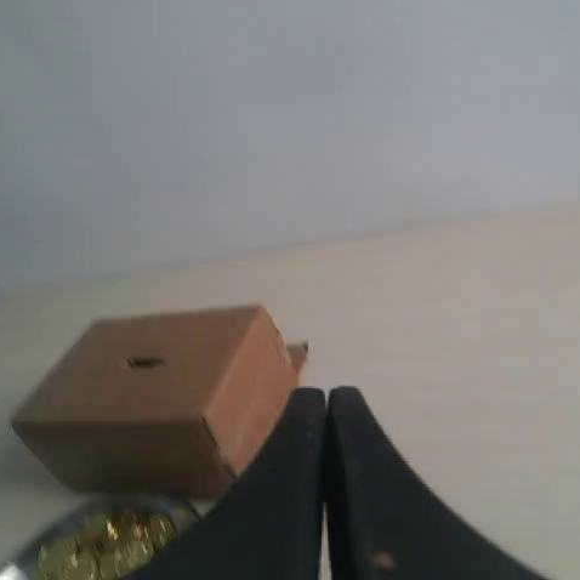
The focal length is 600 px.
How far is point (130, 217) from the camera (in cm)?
84.9
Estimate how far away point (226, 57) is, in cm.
67.5
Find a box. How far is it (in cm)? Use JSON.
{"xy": [159, 403], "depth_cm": 46.1}
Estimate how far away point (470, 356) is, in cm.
54.5
